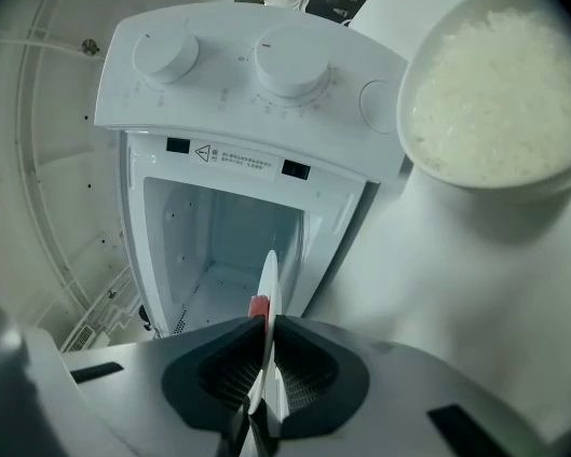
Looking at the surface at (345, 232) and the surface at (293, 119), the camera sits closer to the surface at (293, 119).
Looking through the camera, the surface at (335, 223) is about 15.4 centimeters away.
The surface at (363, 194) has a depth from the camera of 16.5 centimeters.
